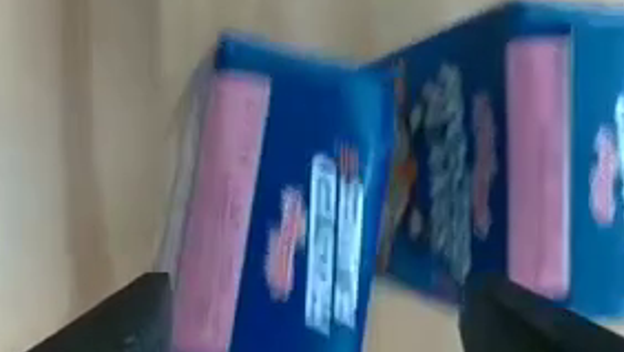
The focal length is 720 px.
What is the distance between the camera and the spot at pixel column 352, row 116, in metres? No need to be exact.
That's 0.14 metres.
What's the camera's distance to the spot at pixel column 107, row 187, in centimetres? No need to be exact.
Roughly 29 centimetres from the viewpoint.
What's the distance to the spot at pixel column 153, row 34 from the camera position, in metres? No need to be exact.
Its depth is about 0.30 metres.
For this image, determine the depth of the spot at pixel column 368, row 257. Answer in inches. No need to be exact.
Somewhere near 6 inches.
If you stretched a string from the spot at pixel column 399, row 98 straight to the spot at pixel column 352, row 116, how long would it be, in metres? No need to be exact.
My estimate is 0.07 metres.
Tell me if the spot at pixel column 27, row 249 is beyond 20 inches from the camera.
No
